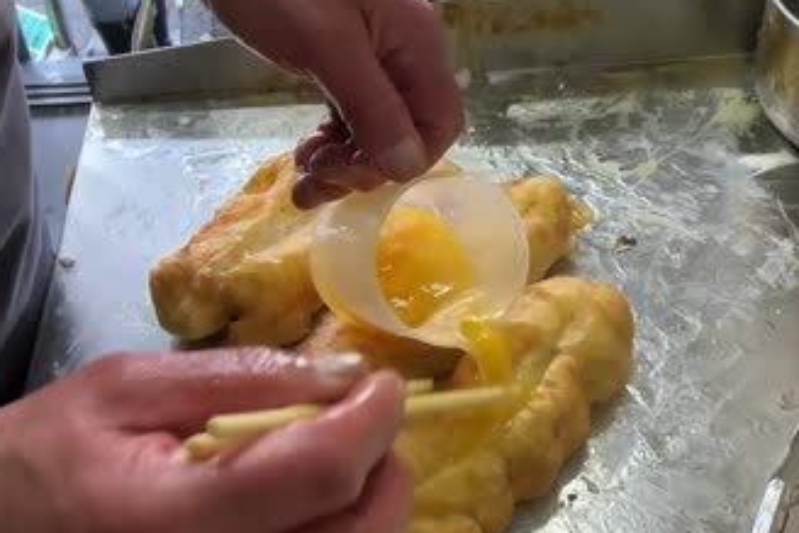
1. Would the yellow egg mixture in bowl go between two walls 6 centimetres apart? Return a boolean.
False
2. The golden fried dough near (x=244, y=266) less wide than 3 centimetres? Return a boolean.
False
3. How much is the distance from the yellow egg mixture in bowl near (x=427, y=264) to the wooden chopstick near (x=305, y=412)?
27.4 centimetres
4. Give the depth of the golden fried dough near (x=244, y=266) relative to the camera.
98.5 centimetres
